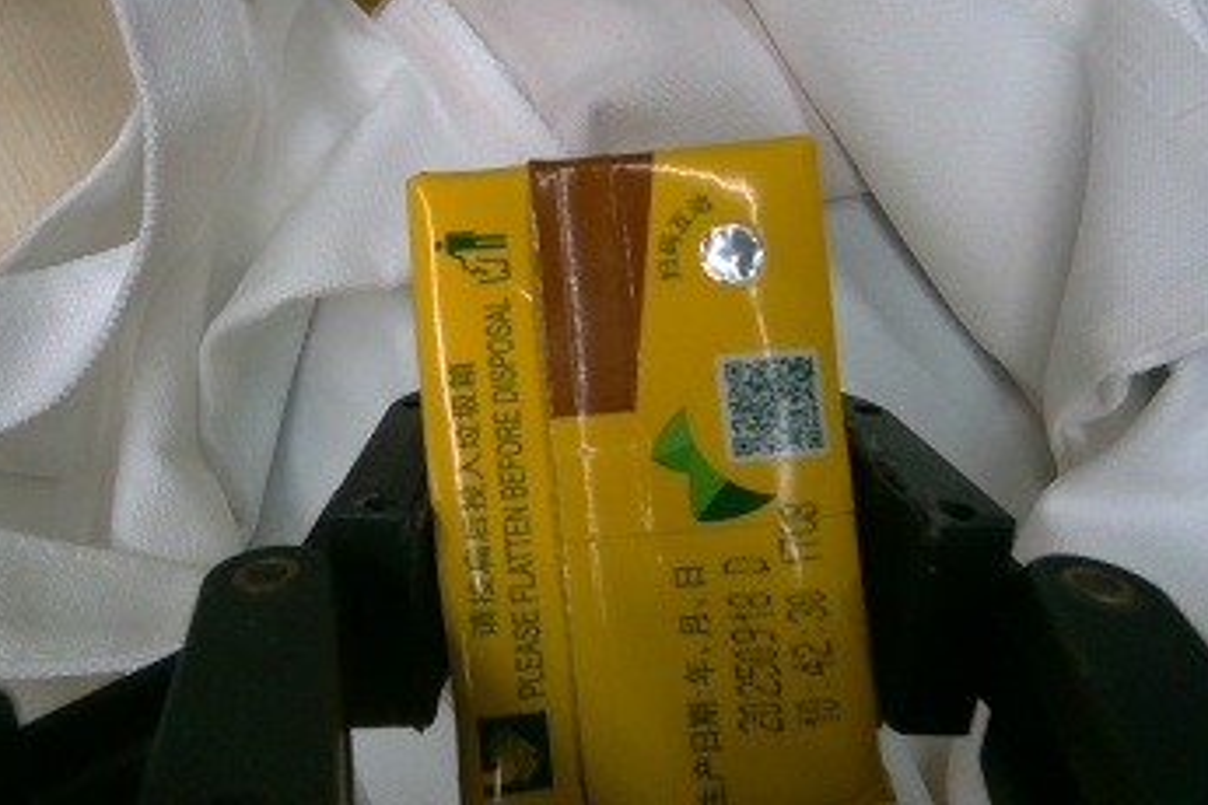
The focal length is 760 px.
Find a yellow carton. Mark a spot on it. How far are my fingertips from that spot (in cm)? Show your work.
Where the fingertips would meet: pixel (616, 429), depth: about 11.2 cm
Yellow carton: pixel (642, 474), depth: about 6.1 cm
Ahead = object depth - fingertip depth = 6.1 - 11.2 = -5.1 cm
Right of the fingertips: about -0.2 cm
Down from the fingertips: about 0.1 cm
Total distance = sqrt(ahead^2 + right^2 + down^2) = sqrt((-5.1)^2 + (-0.2)^2 + 0.1^2) = 5.1 cm
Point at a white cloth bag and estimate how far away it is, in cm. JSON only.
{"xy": [1059, 103], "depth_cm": 15.7}
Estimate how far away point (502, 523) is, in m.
0.062
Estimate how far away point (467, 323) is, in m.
0.061
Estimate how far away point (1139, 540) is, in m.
0.149
